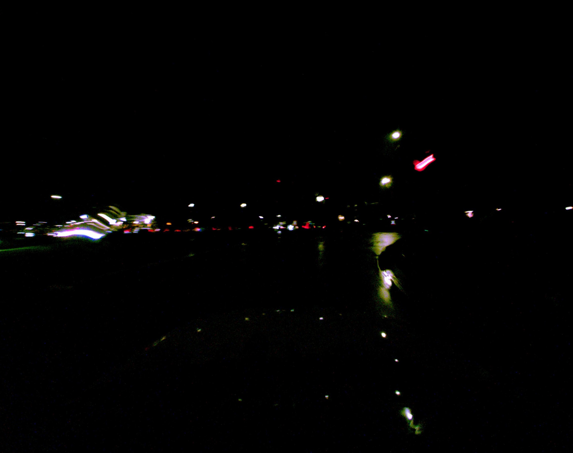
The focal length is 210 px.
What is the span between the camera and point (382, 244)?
14447 millimetres

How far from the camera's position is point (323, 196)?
45.6 metres

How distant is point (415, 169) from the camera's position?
16.7ft

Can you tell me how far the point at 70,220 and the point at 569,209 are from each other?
5349 cm

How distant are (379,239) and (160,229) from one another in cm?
6549

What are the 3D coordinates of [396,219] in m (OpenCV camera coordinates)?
(22.42, -1.27, 45.25)

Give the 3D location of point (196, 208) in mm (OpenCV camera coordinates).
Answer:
(-12002, -2074, 27291)

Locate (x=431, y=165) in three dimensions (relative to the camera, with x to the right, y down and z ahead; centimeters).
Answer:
(317, -133, 482)

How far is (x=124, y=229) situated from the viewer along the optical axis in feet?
189

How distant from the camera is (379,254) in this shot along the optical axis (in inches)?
394

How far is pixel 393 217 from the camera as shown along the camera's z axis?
45497 millimetres

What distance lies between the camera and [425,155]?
4956 millimetres

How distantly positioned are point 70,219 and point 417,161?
1938 inches

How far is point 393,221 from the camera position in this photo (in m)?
45.5

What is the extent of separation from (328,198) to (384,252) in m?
36.4

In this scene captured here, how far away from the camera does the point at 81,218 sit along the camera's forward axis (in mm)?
35963

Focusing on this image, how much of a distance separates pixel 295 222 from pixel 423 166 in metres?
40.8
